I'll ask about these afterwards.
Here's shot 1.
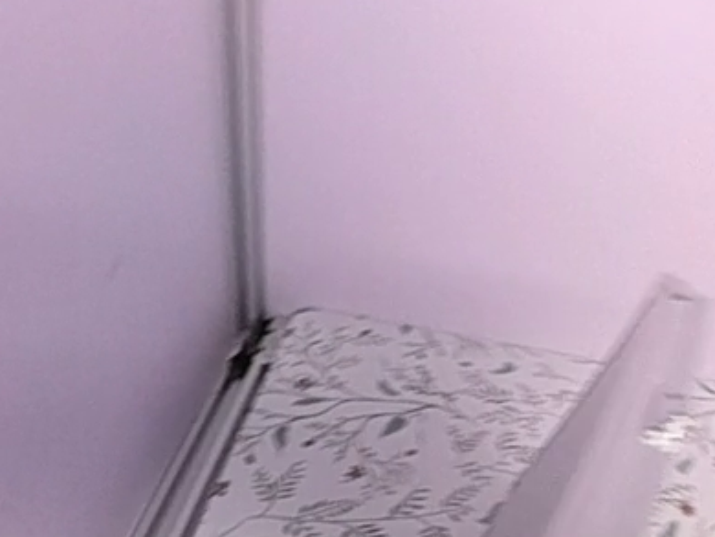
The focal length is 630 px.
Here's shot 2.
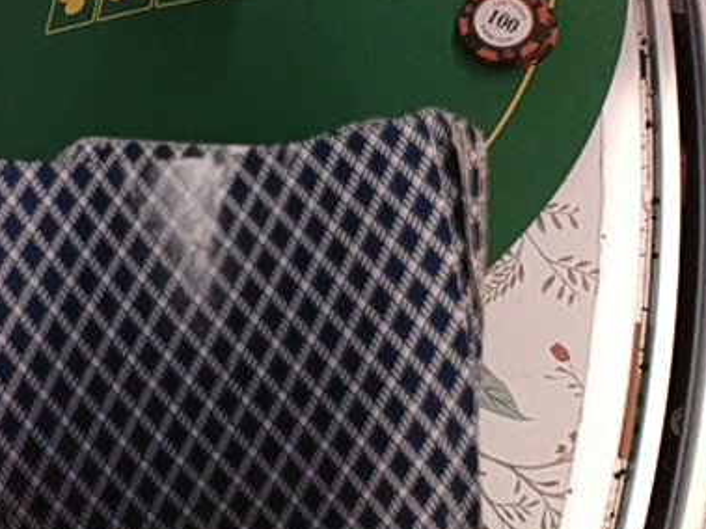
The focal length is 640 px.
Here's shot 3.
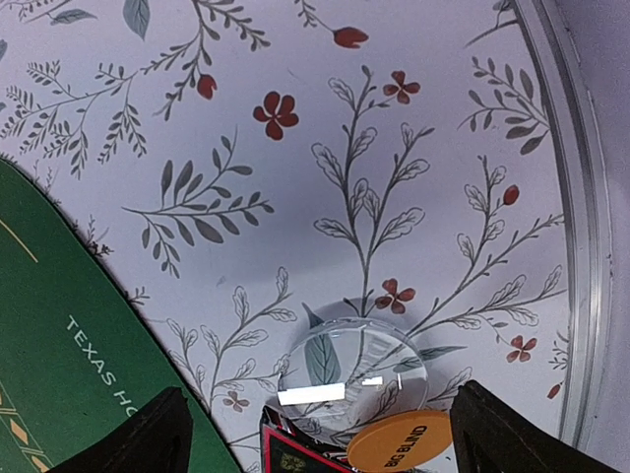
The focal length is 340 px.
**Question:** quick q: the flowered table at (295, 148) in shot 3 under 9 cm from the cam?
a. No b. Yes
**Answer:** a. No

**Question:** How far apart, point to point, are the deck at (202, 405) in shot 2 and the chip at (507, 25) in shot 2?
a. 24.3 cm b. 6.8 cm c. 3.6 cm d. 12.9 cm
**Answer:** a. 24.3 cm

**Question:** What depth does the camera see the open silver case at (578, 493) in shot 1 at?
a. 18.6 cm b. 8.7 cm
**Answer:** a. 18.6 cm

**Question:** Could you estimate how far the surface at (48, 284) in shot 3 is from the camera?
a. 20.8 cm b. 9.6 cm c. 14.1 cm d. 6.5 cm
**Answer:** c. 14.1 cm

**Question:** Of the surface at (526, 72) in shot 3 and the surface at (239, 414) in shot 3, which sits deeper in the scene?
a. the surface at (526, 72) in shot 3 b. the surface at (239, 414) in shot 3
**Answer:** b. the surface at (239, 414) in shot 3

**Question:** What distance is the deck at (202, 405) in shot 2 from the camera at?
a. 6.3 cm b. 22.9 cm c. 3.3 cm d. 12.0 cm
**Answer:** a. 6.3 cm

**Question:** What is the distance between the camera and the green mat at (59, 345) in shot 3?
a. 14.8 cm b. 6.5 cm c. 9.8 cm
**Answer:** a. 14.8 cm

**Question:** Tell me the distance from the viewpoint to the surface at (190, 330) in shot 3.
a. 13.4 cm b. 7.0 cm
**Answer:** a. 13.4 cm

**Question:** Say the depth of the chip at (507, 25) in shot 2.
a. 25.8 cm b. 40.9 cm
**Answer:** a. 25.8 cm

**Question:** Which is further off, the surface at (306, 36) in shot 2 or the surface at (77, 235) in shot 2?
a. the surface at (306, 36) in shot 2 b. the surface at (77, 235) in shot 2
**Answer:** a. the surface at (306, 36) in shot 2

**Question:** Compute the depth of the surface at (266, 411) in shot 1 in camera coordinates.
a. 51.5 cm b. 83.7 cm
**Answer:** a. 51.5 cm

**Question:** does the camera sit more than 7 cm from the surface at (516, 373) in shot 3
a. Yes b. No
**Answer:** a. Yes

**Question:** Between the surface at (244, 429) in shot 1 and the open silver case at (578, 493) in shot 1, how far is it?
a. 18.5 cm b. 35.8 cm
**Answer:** b. 35.8 cm

